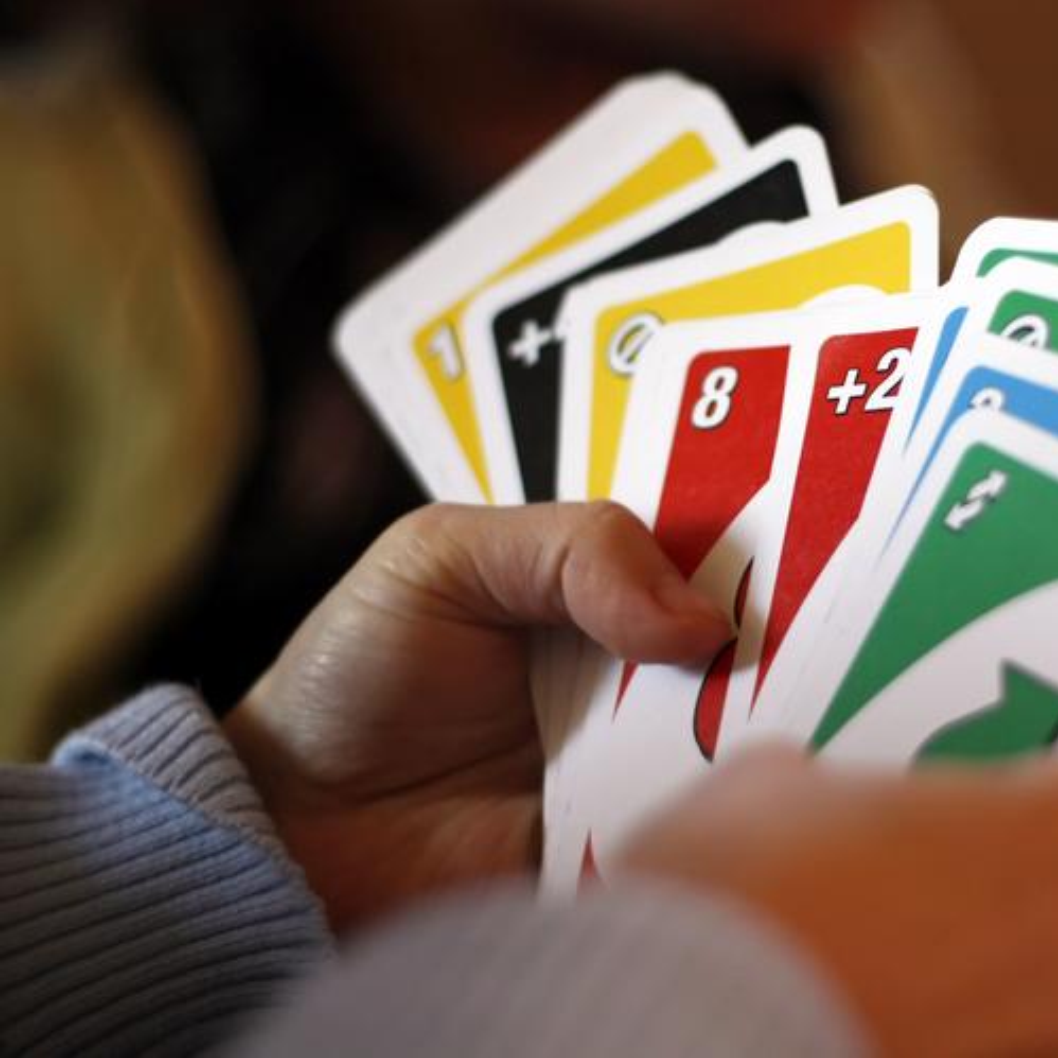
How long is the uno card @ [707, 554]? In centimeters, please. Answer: Approx. 8.5 cm
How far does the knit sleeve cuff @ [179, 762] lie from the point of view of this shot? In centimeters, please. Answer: Approx. 34.3 cm
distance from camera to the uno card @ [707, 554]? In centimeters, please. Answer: Approx. 32.7 cm
